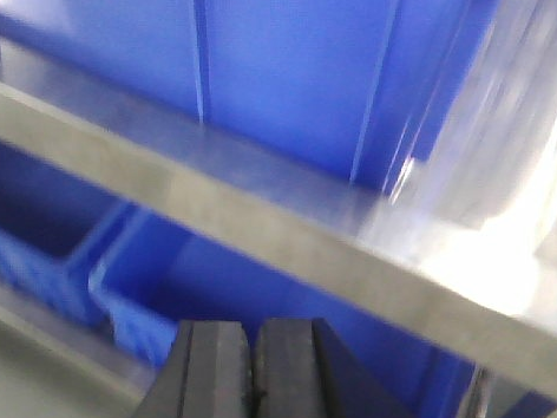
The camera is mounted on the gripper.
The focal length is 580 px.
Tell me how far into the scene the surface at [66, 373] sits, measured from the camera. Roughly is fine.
116 cm
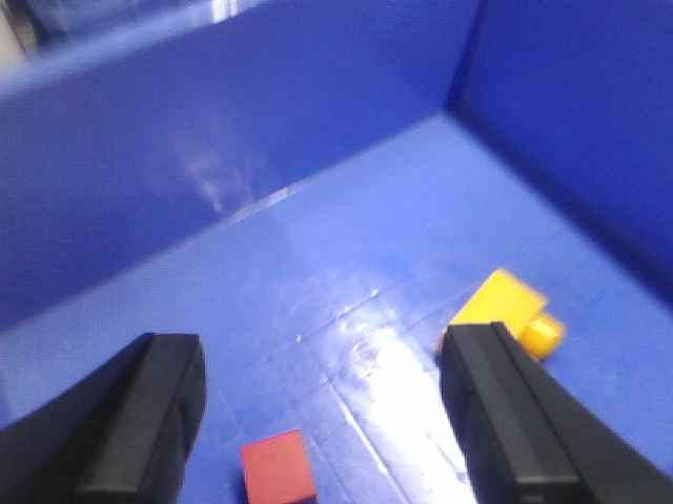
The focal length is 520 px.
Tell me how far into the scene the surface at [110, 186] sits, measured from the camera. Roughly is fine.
34 cm
